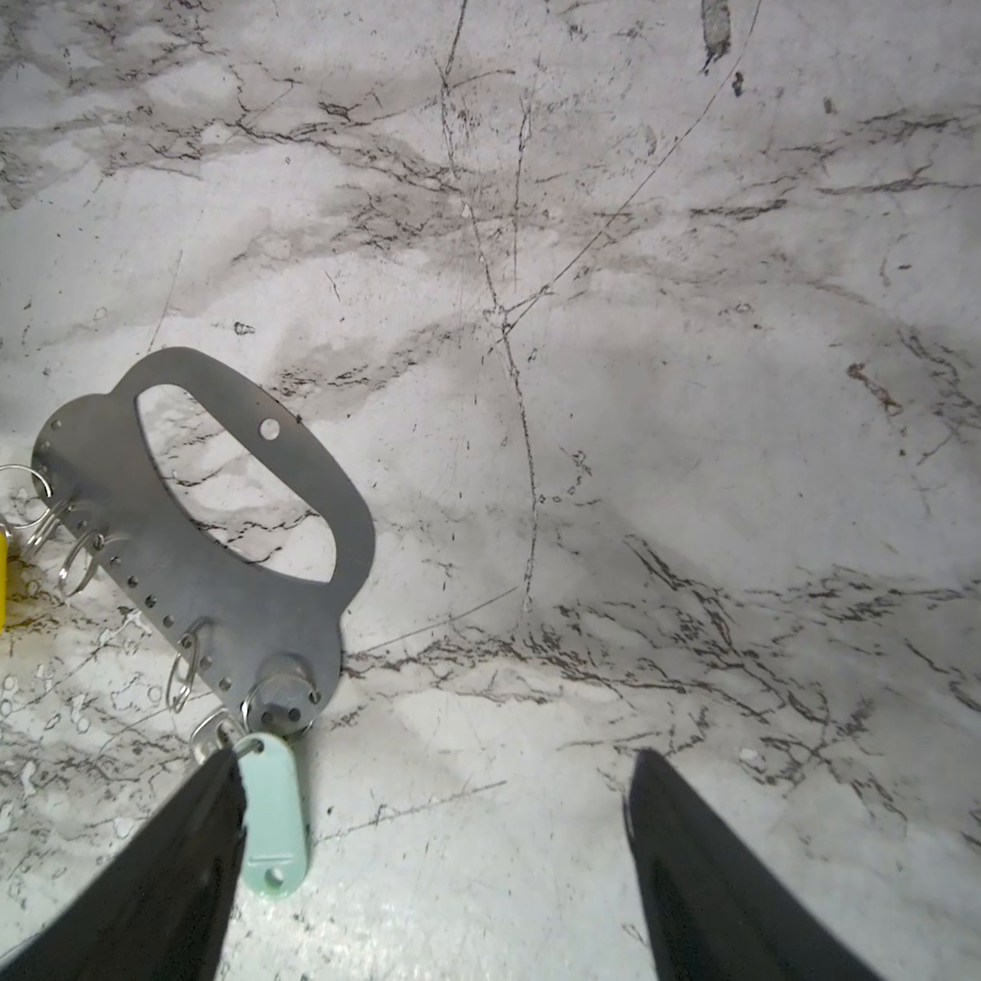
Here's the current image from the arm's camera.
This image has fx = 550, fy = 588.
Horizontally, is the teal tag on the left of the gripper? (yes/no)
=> Yes.
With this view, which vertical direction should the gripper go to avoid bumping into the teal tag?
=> Up.
